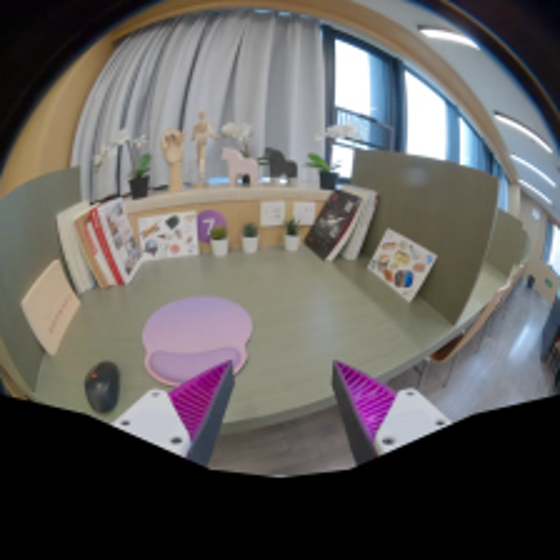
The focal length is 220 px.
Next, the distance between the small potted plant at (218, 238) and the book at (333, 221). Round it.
0.40 m.
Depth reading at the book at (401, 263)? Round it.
0.57 m.
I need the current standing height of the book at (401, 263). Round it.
0.12 m.
